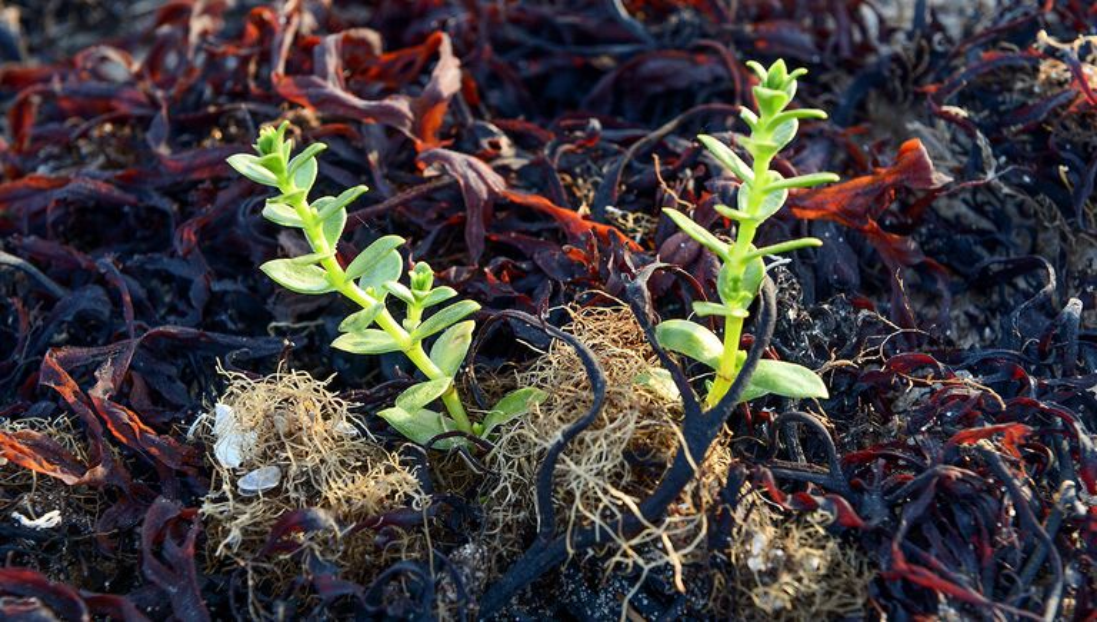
The tangled dry grass at (599, 452) — how wide is it in reality in cm?
Answer: About 5.9cm.
